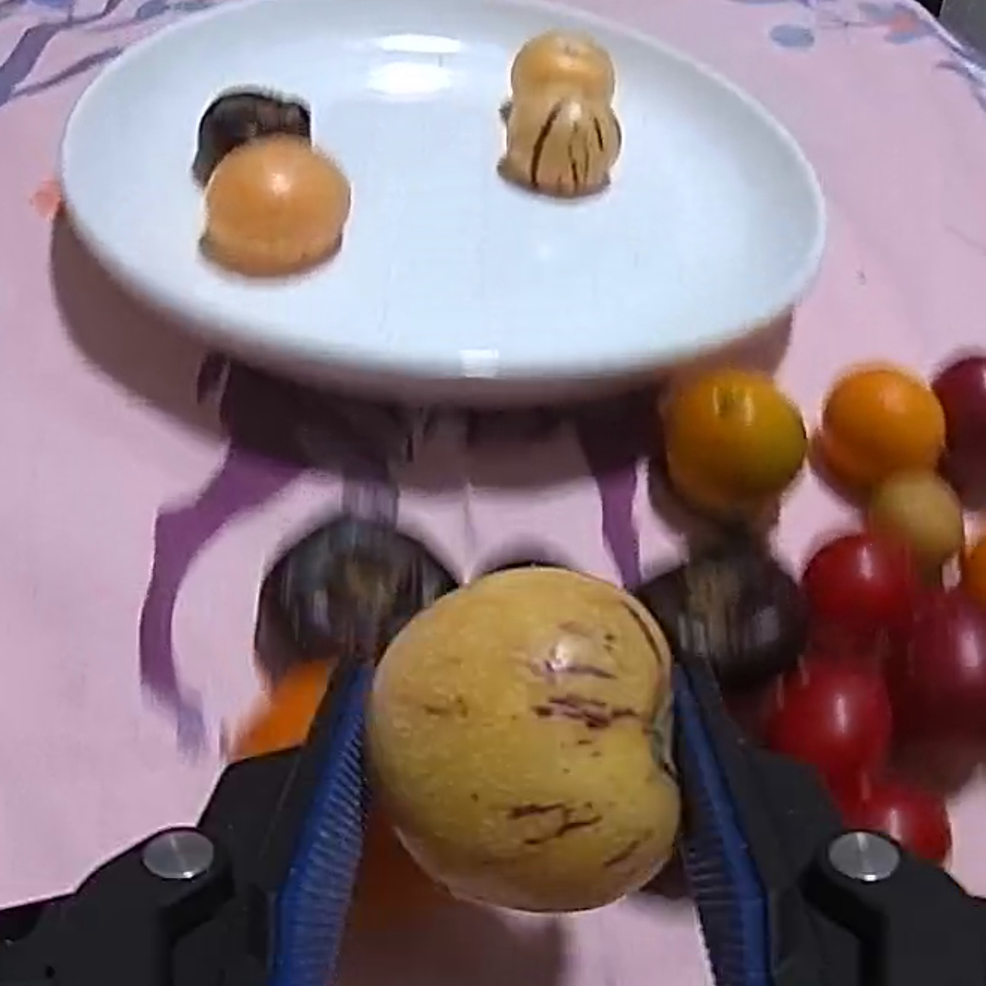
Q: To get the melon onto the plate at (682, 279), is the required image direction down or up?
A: up
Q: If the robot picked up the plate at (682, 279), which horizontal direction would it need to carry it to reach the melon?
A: left
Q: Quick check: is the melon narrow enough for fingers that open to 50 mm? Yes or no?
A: yes
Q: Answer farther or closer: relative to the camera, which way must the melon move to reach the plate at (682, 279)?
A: farther
